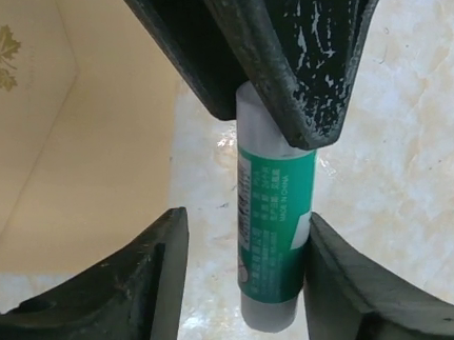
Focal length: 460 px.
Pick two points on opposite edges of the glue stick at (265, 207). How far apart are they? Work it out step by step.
Physical size ~ 1.8 cm
Opposite edges: (239, 208), (310, 207)
Size in the image = sqrt((310 - 239)**2 + (208 - 207)**2) = 71 px
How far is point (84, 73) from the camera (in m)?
0.24
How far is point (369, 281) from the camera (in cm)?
8.7
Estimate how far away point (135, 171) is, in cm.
24.9
